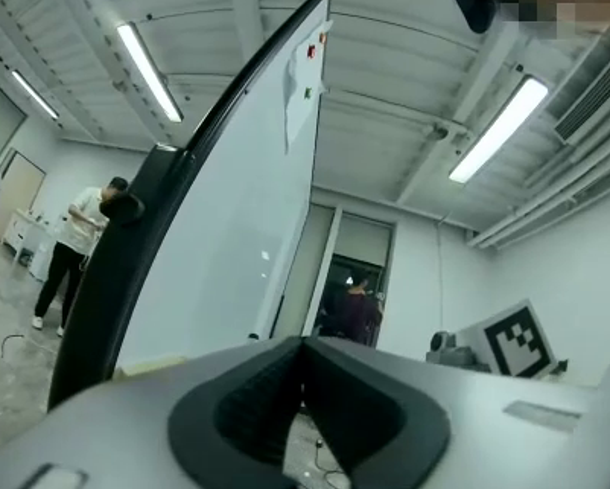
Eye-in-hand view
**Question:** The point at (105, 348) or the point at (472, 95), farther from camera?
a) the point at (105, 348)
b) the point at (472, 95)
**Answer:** b)

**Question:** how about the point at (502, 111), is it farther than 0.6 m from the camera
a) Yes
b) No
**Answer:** a)

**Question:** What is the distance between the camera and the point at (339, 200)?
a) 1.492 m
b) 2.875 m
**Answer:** b)

